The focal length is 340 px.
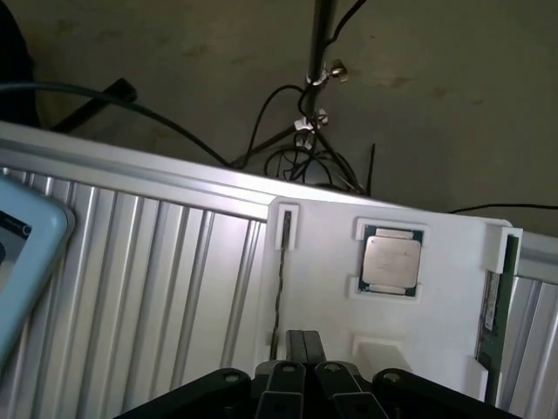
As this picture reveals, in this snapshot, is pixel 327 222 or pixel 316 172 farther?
pixel 316 172

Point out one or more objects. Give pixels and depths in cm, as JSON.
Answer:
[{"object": "floor", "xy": [174, 69], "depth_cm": 113.5}, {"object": "counter", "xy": [157, 278], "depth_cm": 29.5}, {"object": "white tray", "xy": [444, 287], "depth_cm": 27.7}, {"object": "processor", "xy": [391, 264], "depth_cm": 26.5}]

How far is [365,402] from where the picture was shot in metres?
0.083

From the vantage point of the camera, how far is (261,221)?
290mm

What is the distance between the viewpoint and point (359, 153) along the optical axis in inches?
43.57

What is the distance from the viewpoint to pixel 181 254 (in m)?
0.294

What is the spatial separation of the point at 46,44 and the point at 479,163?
1.493 metres

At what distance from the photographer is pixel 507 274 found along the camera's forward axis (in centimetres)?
25.1

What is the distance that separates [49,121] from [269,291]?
1.208 metres

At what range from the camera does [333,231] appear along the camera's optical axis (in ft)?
0.915

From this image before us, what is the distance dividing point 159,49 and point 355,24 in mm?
651

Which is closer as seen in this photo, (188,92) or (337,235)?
(337,235)

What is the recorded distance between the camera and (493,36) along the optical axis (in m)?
1.101

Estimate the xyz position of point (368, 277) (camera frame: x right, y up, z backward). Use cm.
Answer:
(7.0, -5.0, -26.7)

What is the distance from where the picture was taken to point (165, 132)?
44.77 inches

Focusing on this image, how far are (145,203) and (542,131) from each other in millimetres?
1284

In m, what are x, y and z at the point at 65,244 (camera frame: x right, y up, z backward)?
(-0.185, -0.027, -0.296)
